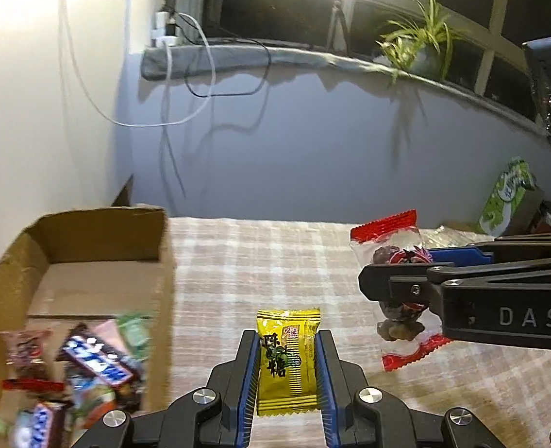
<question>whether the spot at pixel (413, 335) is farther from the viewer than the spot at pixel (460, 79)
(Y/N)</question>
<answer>N</answer>
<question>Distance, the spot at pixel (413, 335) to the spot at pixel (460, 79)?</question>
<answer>around 70.8 inches</answer>
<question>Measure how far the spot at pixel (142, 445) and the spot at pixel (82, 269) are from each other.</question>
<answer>around 10.6 inches</answer>
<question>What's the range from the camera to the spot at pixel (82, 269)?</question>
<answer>around 10.5 inches</answer>
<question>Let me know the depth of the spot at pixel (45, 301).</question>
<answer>around 8.9 inches</answer>
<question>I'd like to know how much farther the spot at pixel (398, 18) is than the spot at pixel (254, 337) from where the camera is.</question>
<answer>around 23.3 inches</answer>
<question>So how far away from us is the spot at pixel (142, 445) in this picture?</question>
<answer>around 2.3 inches</answer>
